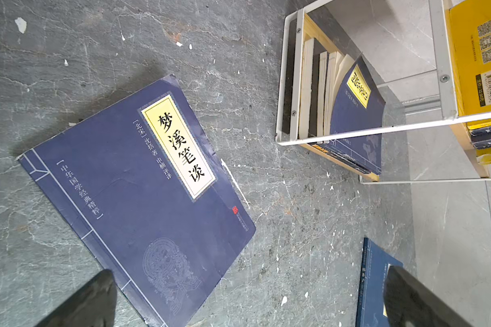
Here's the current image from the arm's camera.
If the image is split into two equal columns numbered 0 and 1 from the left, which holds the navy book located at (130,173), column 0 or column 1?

column 0

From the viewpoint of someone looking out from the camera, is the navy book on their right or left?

left

